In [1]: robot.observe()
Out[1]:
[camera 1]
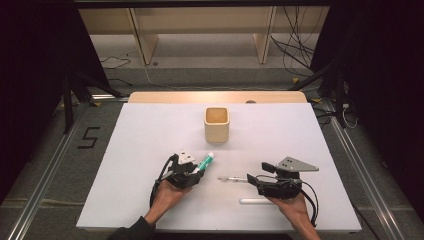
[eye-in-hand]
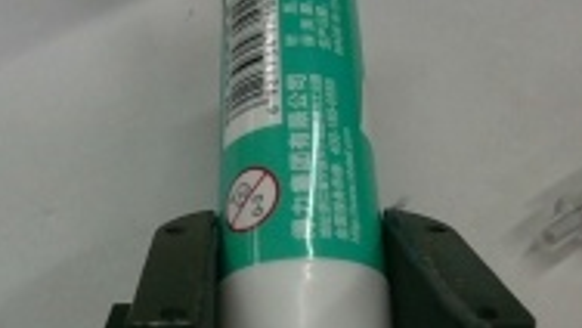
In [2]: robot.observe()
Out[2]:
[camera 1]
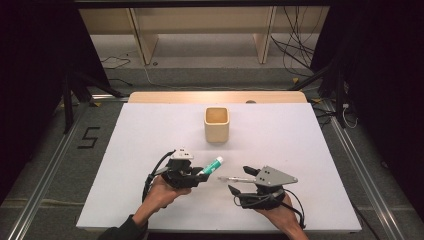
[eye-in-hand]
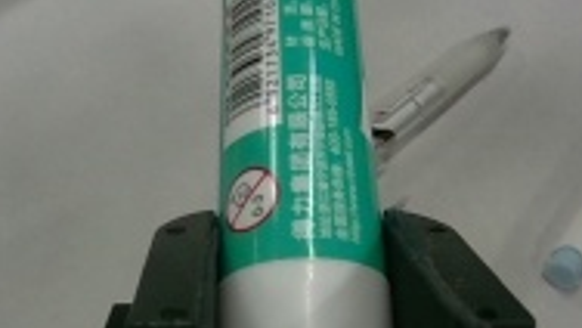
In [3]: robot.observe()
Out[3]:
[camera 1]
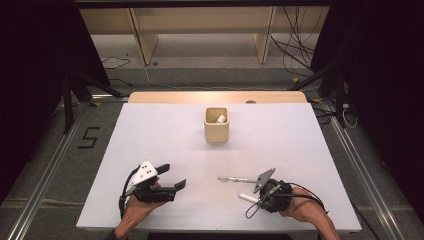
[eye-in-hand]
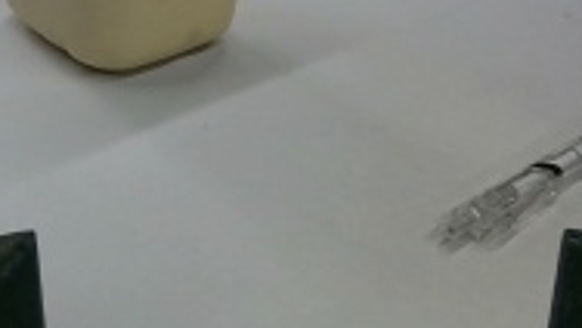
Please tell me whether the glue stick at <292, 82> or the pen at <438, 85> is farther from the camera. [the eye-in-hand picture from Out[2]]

the pen

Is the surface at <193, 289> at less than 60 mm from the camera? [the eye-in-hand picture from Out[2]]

no

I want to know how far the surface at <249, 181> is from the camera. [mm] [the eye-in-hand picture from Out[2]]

about 87 mm

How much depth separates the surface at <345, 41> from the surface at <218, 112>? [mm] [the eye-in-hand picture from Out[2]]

about 116 mm

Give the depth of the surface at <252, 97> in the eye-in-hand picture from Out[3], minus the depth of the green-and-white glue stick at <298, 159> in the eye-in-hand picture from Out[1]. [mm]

203 mm

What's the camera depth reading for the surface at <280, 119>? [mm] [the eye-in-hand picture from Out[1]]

about 89 mm

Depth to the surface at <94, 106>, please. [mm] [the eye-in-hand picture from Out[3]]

about 264 mm

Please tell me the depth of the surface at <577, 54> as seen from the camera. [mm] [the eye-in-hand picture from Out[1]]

about 186 mm

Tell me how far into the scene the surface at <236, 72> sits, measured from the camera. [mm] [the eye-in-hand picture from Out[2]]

about 98 mm

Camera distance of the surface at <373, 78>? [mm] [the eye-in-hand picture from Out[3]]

about 320 mm

